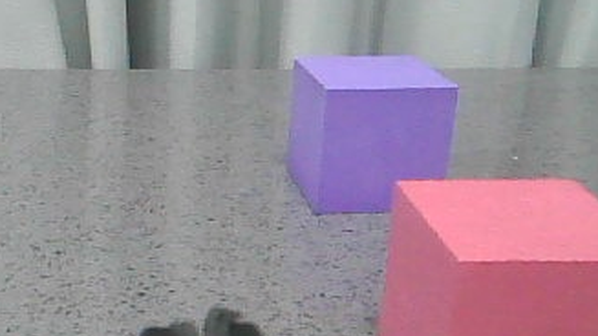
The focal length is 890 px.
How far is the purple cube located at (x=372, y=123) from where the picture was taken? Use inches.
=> 15.7 in, roughly.
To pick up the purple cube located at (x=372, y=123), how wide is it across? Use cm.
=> 7.9 cm wide.
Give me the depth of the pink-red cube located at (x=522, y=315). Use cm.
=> Approximately 24.3 cm.
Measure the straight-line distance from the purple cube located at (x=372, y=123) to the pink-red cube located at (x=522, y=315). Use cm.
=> My estimate is 16.7 cm.
